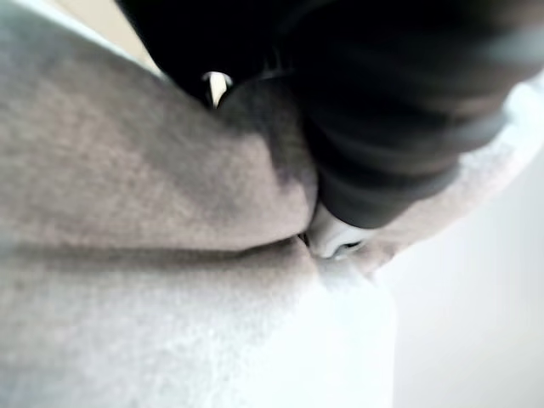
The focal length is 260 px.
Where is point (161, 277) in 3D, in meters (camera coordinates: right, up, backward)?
(-0.032, -0.018, -0.071)

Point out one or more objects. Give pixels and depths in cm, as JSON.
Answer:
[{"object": "grey cloth", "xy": [127, 212], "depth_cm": 6.2}]

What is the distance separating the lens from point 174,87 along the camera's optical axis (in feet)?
0.199

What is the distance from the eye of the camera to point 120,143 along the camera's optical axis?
2.22 inches

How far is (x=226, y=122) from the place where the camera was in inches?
2.52

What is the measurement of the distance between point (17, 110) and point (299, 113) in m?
0.060

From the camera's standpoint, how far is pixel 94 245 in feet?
0.213

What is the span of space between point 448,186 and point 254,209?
0.179 feet

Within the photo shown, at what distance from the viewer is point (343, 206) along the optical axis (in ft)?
0.241

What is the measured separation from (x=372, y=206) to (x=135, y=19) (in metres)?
0.076

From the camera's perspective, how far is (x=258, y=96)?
6.5 centimetres

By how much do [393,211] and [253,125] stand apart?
0.046 meters

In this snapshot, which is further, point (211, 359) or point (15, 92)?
point (211, 359)

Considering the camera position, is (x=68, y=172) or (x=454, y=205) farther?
(x=454, y=205)

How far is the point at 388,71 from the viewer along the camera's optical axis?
1.85 inches

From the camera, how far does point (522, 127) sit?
0.071 meters

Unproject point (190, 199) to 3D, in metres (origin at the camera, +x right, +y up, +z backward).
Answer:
(-0.023, 0.003, -0.066)

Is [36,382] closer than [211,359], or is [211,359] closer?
[36,382]
